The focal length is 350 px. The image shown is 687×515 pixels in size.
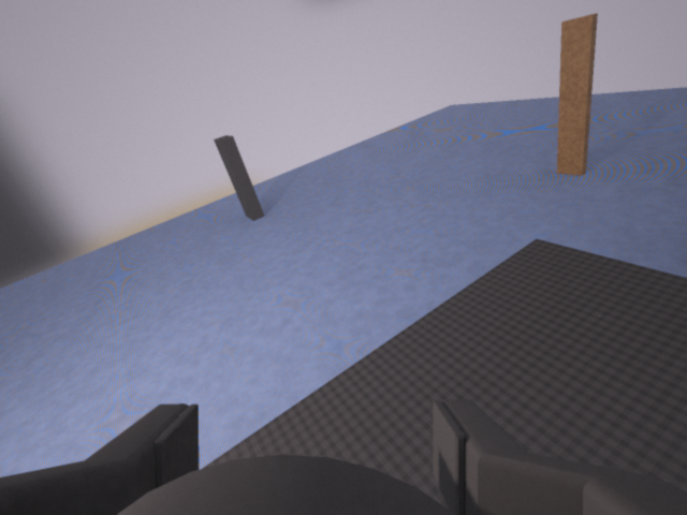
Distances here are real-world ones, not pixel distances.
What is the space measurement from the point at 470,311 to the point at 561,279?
5.31 inches

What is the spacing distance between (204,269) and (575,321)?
8.338 feet

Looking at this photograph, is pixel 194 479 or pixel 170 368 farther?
pixel 170 368

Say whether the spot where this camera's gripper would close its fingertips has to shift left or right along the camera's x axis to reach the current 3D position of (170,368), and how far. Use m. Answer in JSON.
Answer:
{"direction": "left", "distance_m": 0.827}

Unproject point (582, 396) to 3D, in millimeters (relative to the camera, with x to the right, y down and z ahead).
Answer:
(227, 132, 335)

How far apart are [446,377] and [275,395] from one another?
1129 millimetres

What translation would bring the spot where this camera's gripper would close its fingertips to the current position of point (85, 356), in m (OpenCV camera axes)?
(-1.449, 0.511, 1.888)

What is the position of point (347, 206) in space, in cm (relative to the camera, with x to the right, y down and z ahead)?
(3.2, -43.0, 296.5)

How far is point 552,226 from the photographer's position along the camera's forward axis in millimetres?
1895

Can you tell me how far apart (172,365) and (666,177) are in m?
2.889

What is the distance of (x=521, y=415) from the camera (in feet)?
1.096

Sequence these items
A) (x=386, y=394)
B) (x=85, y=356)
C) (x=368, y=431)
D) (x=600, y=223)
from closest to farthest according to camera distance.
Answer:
(x=368, y=431) → (x=386, y=394) → (x=600, y=223) → (x=85, y=356)

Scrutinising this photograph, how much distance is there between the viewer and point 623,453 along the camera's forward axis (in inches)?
11.26

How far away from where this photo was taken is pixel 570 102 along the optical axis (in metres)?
2.183

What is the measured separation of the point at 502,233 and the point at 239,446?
1.906 m

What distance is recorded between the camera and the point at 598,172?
2312 millimetres

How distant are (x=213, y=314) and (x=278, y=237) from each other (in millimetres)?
923

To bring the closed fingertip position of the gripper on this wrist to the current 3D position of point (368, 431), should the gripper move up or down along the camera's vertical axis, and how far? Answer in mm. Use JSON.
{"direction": "down", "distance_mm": 130}

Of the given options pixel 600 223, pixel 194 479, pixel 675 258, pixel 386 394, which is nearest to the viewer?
pixel 194 479

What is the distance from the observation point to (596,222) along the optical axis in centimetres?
182.3

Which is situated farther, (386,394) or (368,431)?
(386,394)

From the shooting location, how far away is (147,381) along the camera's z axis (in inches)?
65.05

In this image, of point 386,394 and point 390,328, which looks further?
point 390,328

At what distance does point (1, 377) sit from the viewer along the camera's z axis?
6.650 ft

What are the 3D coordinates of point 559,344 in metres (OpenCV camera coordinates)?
(0.241, 0.097, 0.391)

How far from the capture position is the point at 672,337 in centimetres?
36.4

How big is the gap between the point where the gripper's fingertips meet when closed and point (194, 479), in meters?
0.065
